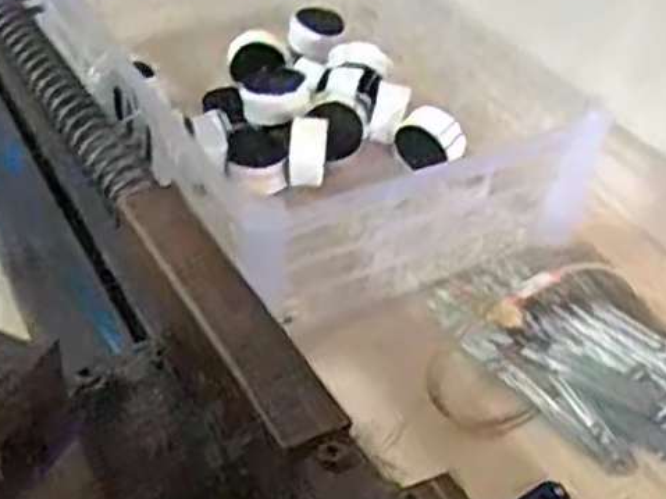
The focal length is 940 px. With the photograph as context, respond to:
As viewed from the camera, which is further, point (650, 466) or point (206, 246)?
point (650, 466)

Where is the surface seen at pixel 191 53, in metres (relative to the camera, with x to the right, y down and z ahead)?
(-0.132, -0.182, 0.864)

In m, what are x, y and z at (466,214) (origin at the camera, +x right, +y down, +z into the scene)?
(0.086, -0.022, 0.609)

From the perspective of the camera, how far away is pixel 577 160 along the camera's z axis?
64.0 cm

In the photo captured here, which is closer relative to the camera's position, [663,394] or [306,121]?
[663,394]

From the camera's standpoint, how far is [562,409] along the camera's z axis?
56.8 cm

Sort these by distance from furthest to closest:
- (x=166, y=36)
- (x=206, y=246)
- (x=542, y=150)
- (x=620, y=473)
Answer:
(x=166, y=36), (x=542, y=150), (x=620, y=473), (x=206, y=246)

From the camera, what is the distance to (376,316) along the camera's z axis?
0.619m

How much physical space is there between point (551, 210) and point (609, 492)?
8.15 inches

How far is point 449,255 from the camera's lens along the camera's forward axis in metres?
0.631

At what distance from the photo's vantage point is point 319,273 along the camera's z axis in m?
0.566

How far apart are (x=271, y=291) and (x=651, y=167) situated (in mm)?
284

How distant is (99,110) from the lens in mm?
686

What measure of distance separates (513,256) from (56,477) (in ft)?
1.163

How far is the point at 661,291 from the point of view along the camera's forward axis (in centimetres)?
64.5

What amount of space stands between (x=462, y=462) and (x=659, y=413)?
0.121m

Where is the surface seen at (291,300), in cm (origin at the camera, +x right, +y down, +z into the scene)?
(-2.6, 3.2, 57.6)

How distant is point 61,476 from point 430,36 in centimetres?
49.3

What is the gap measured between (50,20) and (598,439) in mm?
536

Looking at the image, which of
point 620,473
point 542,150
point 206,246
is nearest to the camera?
point 206,246

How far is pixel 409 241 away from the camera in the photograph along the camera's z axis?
1.947 feet

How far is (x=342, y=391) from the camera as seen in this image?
56.0cm

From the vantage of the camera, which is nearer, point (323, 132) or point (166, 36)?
point (323, 132)
